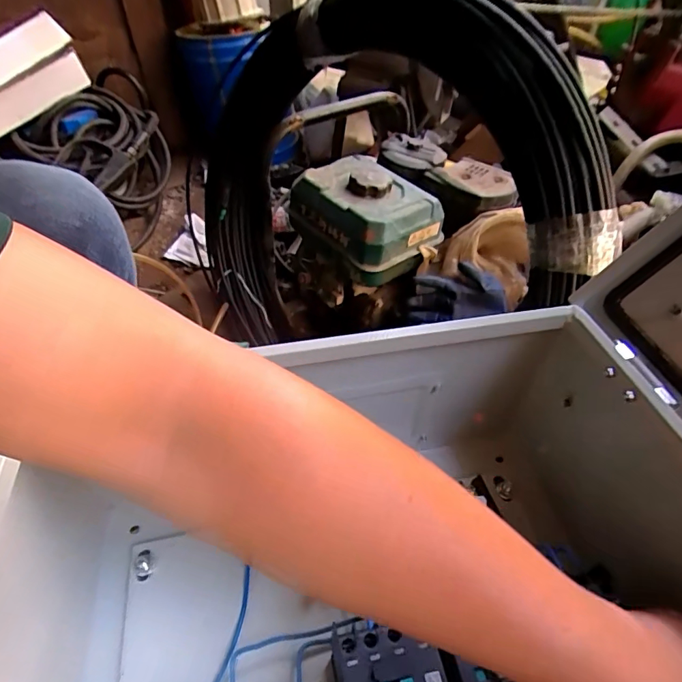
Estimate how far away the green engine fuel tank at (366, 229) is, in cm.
79.4
